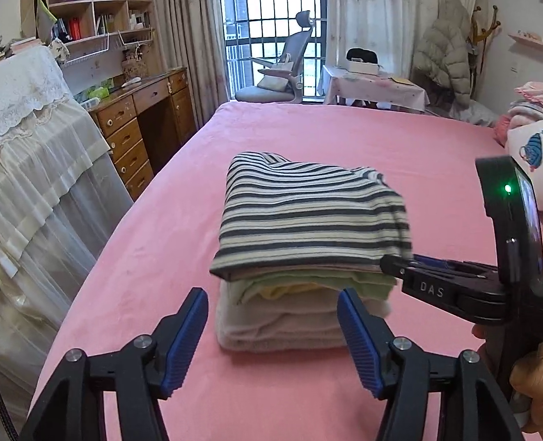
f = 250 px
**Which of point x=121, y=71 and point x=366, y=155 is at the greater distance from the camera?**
point x=121, y=71

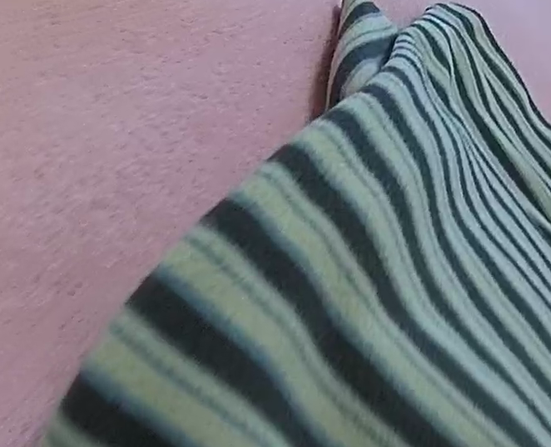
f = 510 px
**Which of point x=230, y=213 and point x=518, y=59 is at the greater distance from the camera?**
point x=518, y=59

